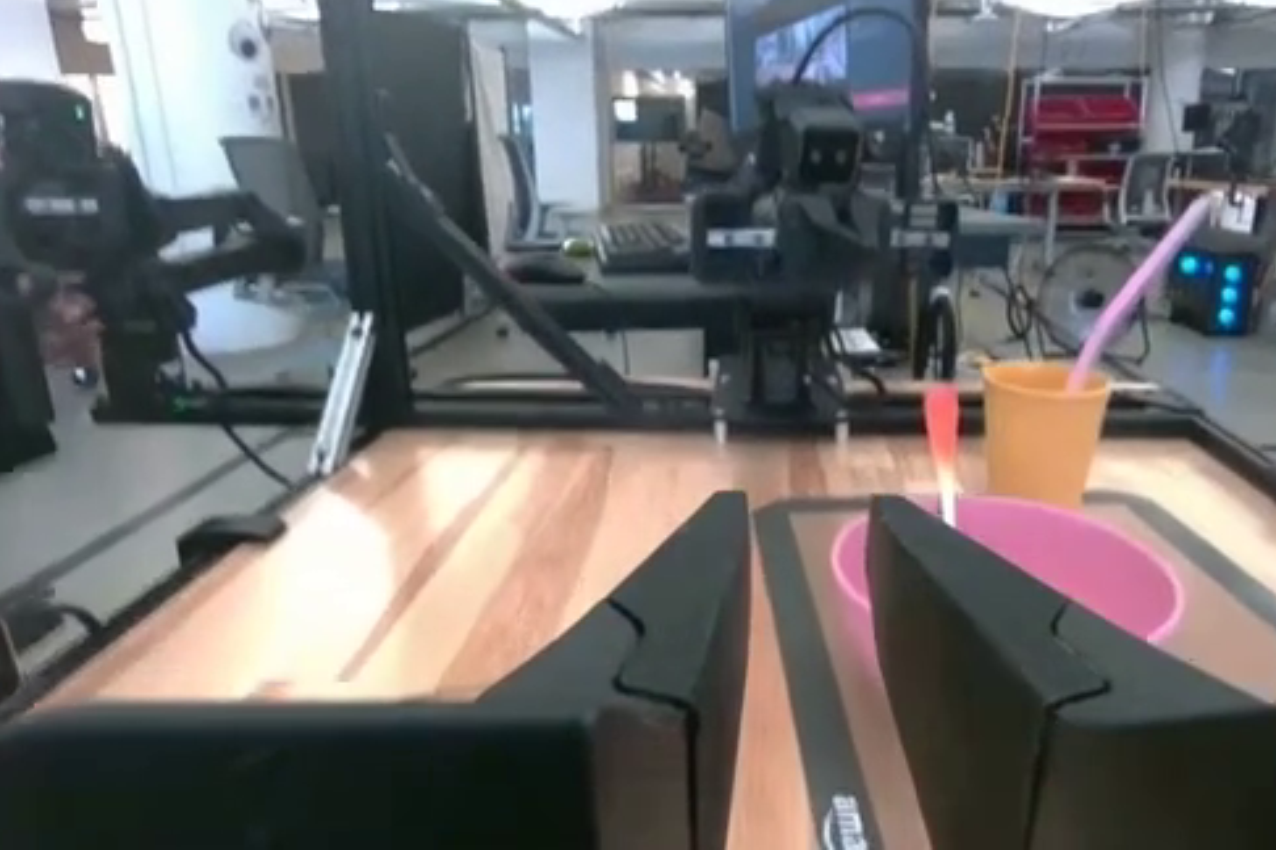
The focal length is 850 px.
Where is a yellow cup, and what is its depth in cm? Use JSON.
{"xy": [1046, 418], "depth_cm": 52.8}
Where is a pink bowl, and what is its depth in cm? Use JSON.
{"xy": [1069, 549], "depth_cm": 42.6}
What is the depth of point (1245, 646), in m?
0.443
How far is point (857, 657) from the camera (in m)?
0.436
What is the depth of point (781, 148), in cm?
62.2
